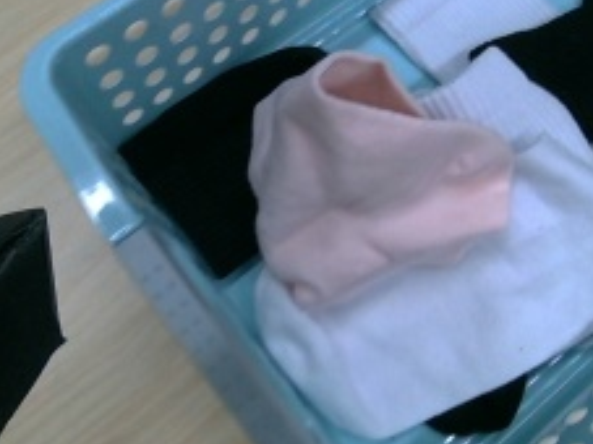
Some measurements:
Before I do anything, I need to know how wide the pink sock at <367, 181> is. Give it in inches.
About 3.1 inches, judging by the image.
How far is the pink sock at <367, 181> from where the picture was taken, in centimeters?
The pink sock at <367, 181> sits about 18.6 centimeters away.
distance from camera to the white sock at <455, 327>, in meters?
I'd estimate 0.218 meters.
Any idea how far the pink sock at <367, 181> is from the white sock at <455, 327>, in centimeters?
7.5 centimeters or so.
